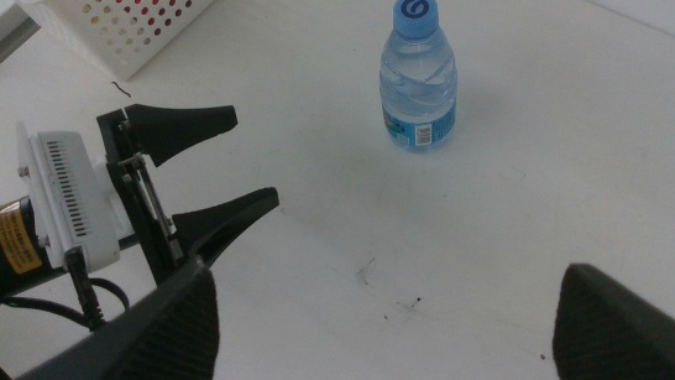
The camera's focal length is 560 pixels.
The lateral offset of the bottle at column 418, row 58 from the gripper fingertips is 4.0 centimetres to the right.
Along the camera's viewing axis, the bottle at column 418, row 58 is 41.6 centimetres out.
